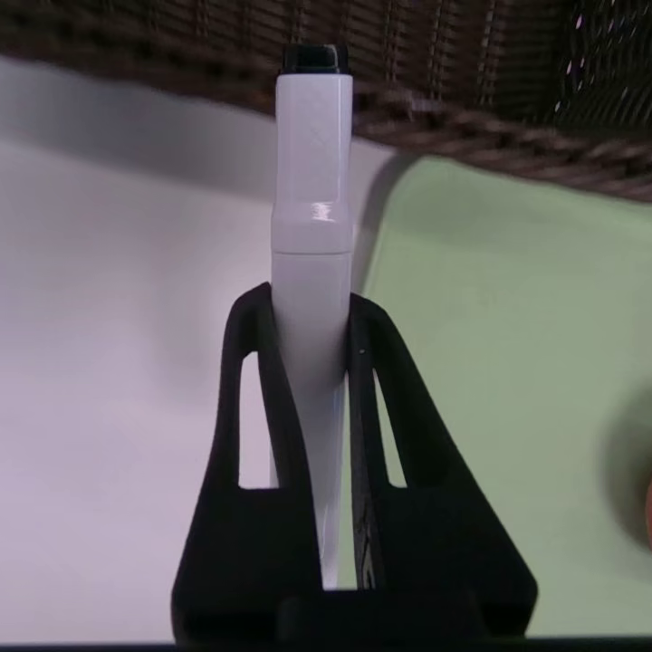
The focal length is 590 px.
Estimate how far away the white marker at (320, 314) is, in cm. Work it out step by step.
True span ≈ 1.5 cm
Opposite edges: (275, 314), (348, 315)
Span in the image = √((348 − 275)² + (315 − 314)²) = 73 px
Distance from the camera = focal length × true span / span in the image = 590 × 1.5 / 73 = 12.1 cm
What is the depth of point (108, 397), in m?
0.271
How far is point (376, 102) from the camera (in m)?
0.169
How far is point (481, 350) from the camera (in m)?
0.269
